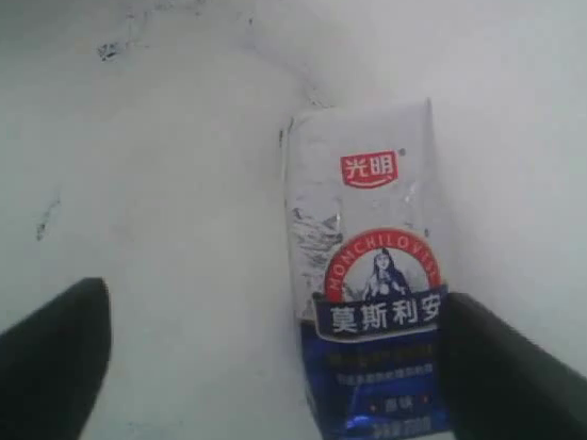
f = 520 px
| farther object (the spot at pixel 494,299 | the spot at pixel 480,395) | spot at pixel 494,299 |
| the spot at pixel 126,248 distance from lens (centimetres) | 19 |
| camera-to-spot at pixel 377,172 distance (centimetres) | 15 |
